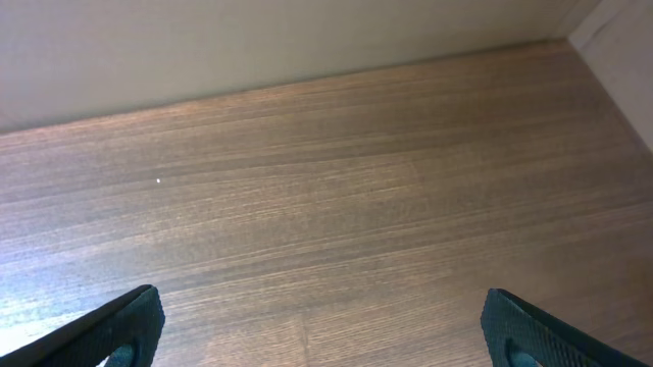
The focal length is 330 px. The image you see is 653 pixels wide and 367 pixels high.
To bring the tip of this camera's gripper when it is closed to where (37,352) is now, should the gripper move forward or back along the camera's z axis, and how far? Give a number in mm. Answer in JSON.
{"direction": "back", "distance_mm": 37}

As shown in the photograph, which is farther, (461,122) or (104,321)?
(461,122)

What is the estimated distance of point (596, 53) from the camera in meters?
0.47

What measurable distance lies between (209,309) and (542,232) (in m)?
0.37

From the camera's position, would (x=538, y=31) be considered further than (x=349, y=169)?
Yes

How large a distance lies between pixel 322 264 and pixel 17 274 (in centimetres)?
31.0

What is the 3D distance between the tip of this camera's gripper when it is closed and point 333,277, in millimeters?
258

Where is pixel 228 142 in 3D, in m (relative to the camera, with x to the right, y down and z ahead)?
(-0.117, -0.049, 0.406)

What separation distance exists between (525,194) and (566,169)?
0.232ft

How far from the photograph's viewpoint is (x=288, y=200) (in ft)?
1.24

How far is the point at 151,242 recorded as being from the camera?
1.155 feet

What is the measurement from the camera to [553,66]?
0.48 meters

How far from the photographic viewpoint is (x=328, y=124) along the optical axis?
0.42 m

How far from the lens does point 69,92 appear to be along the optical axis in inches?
14.89

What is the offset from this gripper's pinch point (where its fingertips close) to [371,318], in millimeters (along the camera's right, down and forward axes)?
(48, 101, 235)

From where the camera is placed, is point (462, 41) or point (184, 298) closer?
point (184, 298)

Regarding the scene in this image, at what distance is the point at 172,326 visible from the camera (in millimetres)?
319

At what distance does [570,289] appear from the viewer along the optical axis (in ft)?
1.15

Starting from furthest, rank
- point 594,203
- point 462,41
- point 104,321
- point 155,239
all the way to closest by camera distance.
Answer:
point 462,41 > point 594,203 > point 155,239 > point 104,321

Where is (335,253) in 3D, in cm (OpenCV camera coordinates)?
(1.2, 7.6, 35.5)

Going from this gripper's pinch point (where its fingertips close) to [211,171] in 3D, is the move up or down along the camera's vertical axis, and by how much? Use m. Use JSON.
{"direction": "up", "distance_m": 0.047}

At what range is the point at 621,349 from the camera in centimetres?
32.7

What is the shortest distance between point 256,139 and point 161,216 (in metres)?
0.14

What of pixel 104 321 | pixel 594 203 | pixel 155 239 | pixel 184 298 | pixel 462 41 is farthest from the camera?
pixel 462 41

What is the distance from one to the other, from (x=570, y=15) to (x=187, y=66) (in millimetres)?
530

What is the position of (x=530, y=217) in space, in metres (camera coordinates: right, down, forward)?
(0.240, 0.041, 0.382)

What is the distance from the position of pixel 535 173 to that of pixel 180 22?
1.448ft
